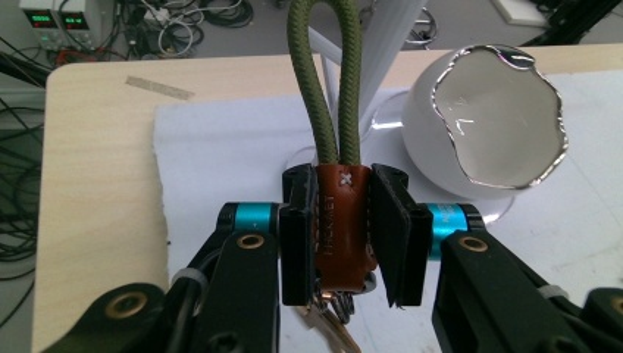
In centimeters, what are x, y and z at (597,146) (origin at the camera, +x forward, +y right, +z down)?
(42.0, 37.9, -4.0)

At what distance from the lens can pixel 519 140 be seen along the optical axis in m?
0.300

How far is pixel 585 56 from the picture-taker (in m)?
0.552

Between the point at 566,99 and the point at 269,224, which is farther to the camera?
the point at 566,99

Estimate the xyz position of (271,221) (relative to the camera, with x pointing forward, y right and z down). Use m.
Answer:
(0.083, -0.011, 0.012)

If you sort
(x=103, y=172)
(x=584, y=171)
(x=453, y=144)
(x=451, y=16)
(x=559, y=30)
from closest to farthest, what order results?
(x=453, y=144) → (x=103, y=172) → (x=584, y=171) → (x=559, y=30) → (x=451, y=16)

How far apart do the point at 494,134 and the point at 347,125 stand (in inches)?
10.84

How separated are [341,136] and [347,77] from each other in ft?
0.060

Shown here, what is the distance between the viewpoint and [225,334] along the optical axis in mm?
47

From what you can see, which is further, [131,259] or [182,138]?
[182,138]

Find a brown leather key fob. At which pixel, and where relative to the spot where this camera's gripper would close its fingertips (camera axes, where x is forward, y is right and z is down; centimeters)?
(341, 224), offset (-1.6, 0.0, 0.7)

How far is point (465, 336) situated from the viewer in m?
0.063

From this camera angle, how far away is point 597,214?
0.361 meters

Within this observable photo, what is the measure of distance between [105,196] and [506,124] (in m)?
0.374

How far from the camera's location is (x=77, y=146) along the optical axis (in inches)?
11.18

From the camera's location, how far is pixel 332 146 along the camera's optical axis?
103 millimetres

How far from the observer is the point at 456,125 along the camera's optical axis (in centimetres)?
31.8

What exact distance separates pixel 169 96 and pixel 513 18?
2070 mm
